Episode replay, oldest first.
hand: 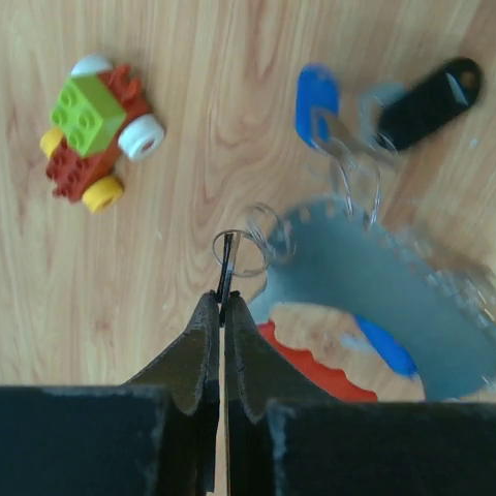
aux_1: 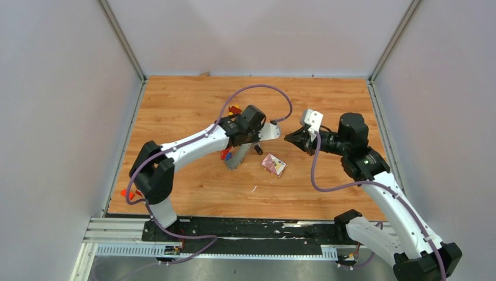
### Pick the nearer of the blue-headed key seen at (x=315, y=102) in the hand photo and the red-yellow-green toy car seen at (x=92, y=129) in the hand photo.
the blue-headed key

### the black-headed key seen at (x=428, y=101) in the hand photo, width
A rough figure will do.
2 centimetres

